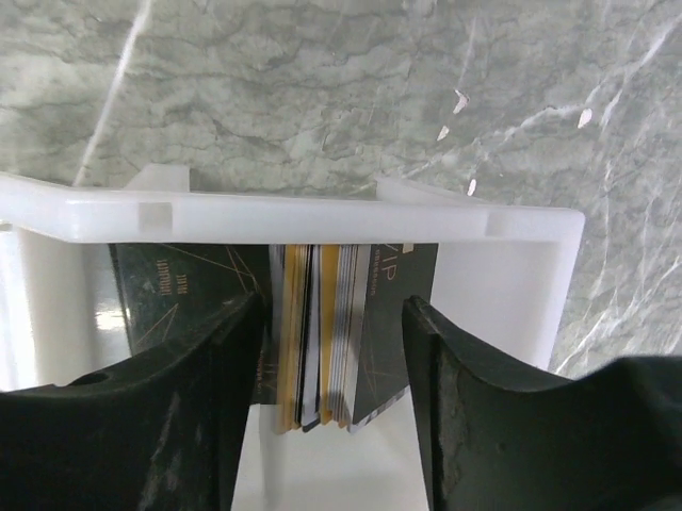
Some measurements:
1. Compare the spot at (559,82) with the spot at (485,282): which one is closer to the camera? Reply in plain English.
The spot at (485,282) is nearer the lens.
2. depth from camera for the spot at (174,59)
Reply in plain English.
It's roughly 148 mm from the lens.
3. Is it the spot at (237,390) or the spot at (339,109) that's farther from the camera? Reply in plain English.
That's the spot at (339,109).
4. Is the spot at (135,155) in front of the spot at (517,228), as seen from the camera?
No
